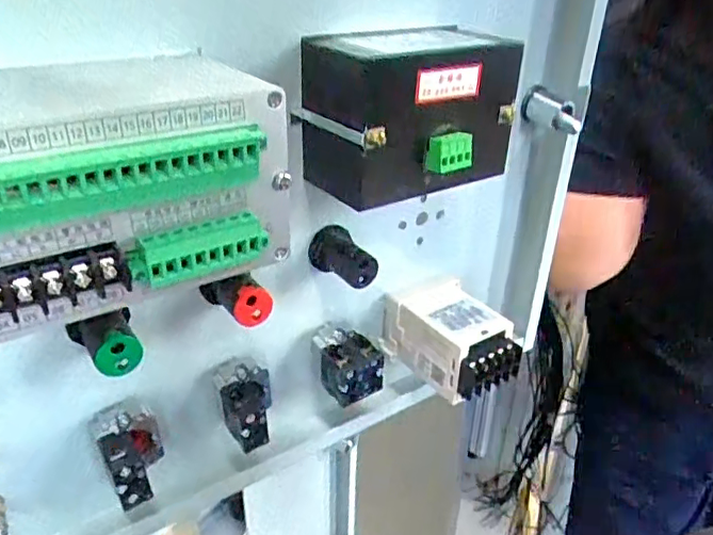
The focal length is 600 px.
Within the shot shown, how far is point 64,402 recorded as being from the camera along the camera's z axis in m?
0.30

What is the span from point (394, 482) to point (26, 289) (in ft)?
4.17

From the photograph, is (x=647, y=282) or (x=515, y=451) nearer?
(x=647, y=282)

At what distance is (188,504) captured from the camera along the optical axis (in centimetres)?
35.2

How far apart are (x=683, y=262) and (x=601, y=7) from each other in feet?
1.77

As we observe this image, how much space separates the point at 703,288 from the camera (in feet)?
2.70

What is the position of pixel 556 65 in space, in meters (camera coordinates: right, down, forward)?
(0.139, -0.140, 0.419)

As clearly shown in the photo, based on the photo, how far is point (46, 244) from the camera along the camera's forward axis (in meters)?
0.19

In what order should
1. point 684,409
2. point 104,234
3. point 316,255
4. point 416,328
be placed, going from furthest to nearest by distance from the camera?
point 684,409 → point 416,328 → point 316,255 → point 104,234

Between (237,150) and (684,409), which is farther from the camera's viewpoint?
(684,409)

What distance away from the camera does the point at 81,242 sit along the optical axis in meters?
0.19

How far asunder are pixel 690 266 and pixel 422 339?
22.81 inches

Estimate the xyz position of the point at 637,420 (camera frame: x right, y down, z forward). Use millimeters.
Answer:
(453, 246, 973)

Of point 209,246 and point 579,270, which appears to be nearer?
point 209,246

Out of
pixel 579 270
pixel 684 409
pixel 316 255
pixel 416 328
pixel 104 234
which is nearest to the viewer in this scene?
pixel 104 234

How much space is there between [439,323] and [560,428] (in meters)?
1.21

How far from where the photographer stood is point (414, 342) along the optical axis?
1.292 ft

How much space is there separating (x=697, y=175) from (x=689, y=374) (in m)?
0.35

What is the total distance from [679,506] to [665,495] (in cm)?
2.7

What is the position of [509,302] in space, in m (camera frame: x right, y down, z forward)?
(0.131, 0.030, 0.517)

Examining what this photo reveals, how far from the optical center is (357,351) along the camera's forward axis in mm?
365

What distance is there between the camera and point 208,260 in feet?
0.68

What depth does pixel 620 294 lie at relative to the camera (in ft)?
2.82
